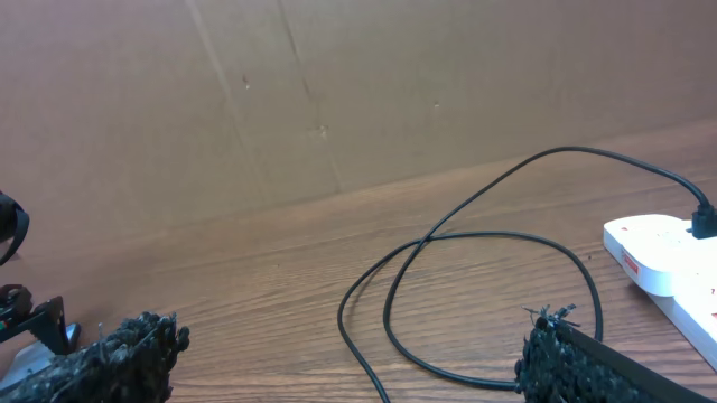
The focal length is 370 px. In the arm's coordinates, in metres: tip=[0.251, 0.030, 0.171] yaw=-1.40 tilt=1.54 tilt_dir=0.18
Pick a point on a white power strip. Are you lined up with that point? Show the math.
White power strip: pixel (668, 261)
Where the gripper would land if lowered straight down: below the picture
Offset right in the picture ≈ 0.194 m
Offset up in the picture ≈ 0.145 m
Picture right, in the arm's axes = (cos(yaw), sin(yaw)) = (cos(-1.40), sin(-1.40)) = (0.170, -0.985)
Picture up, in the arm's axes = (-sin(yaw), cos(yaw)) = (0.985, 0.170)
Move = offset right × picture right + offset up × picture up = 0.194 × (0.170, -0.985) + 0.145 × (0.985, 0.170) = (0.176, -0.166) m
Target = tip + move = (0.251, 0.030) + (0.176, -0.166) = (0.427, -0.136) m
Distance to move = √(0.176² + (-0.166)²) = 0.242 m
Lined up (within 0.02 m)? 0.242 ≥ 0.02, so no
